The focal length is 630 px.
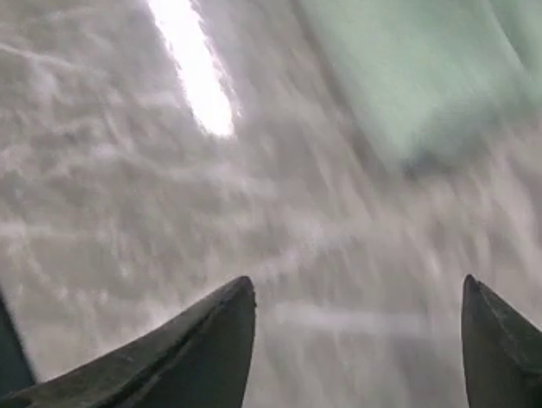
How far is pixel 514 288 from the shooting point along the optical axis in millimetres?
232

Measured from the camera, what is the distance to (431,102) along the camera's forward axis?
232 mm

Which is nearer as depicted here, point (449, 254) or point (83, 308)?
point (449, 254)

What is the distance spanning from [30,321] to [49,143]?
72mm

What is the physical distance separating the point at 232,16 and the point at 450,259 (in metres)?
0.125

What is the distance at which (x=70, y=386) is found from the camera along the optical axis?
3.57 inches

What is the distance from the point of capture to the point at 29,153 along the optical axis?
264 mm

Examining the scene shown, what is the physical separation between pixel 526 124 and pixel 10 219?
8.15 inches

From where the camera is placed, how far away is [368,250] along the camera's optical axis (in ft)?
0.792

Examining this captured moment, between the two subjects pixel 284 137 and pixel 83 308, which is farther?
pixel 83 308

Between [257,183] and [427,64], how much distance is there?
0.080m

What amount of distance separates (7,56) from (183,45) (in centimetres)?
7.0

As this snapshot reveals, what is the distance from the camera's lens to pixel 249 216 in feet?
0.818

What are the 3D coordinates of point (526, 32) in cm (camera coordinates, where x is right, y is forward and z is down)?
(9.6, 22.3, -6.5)

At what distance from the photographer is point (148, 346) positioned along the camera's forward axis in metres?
0.106

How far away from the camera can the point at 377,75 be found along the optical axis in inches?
9.22

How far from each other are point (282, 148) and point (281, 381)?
9.3 cm

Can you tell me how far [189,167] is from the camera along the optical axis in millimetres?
252

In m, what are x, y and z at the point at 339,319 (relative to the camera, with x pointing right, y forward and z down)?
(0.028, 0.246, 0.046)

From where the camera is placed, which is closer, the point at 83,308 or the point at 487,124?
the point at 487,124

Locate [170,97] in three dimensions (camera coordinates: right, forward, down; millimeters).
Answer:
(-38, 252, -41)
